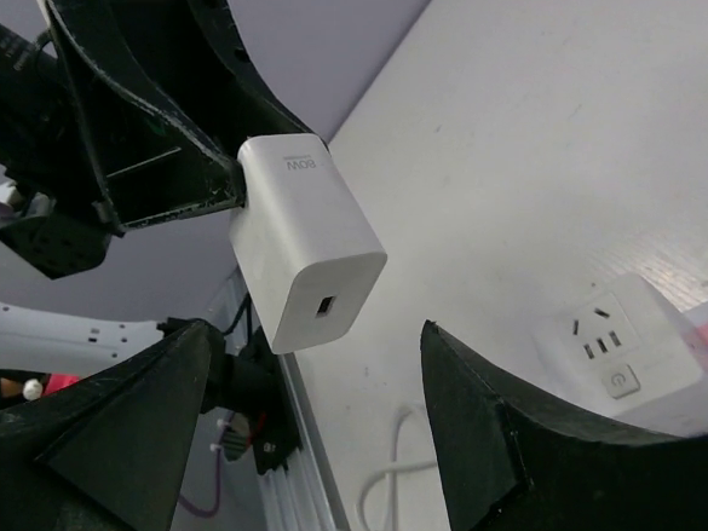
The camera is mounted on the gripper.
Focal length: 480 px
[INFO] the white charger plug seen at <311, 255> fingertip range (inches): 1.1
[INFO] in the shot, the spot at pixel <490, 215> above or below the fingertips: above
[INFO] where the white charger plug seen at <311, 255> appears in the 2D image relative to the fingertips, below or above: above
